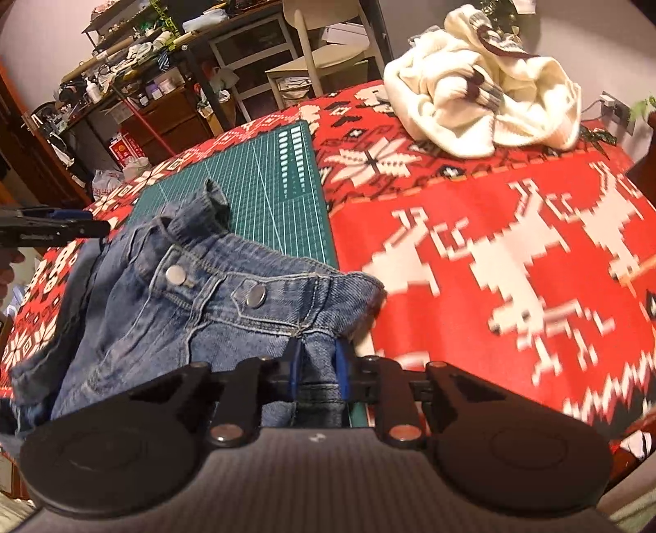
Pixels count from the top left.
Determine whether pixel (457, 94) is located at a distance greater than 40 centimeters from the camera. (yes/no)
no
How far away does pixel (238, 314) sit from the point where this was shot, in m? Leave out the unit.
0.189
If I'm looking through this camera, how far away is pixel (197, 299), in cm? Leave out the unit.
21.1
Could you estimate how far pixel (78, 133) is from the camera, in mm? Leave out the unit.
1716
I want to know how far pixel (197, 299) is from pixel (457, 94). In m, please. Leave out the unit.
0.288
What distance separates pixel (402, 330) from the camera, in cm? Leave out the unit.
17.7
